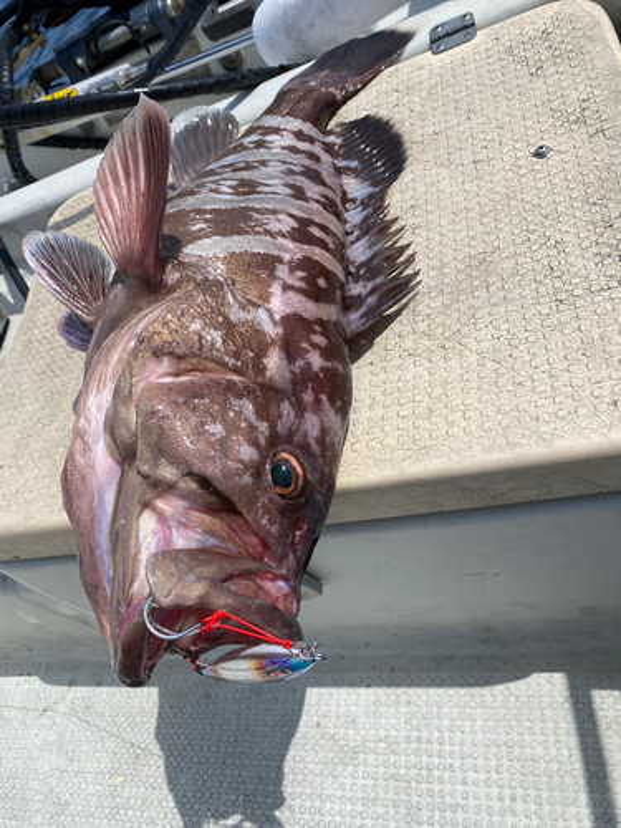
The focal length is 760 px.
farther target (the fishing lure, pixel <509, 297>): pixel <509, 297>
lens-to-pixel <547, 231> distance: 24 inches
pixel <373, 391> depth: 24 inches
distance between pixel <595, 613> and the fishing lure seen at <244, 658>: 13 inches
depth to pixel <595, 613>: 25 inches
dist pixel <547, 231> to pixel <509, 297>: 3 inches
